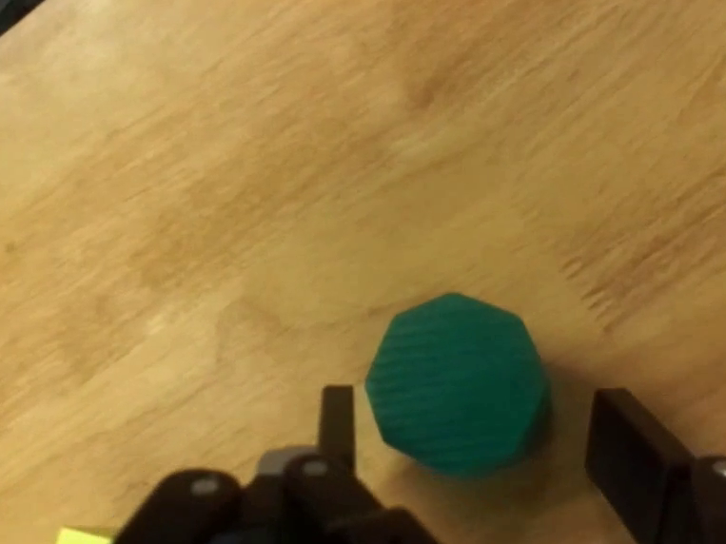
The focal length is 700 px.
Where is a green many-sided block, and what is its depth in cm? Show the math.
Position in the image: (459, 384)
Endpoints: (427, 466), (495, 306)
Size in pixels = √((495 - 427)² + (466 - 306)²) = 174 px
Actual size ≈ 3.7 cm
Depth = focal length · actual size / size in pixels = 700 · 3.7 / 174 = 14.9 cm
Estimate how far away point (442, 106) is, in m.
0.21
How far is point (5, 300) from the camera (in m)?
0.24
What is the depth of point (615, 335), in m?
0.18
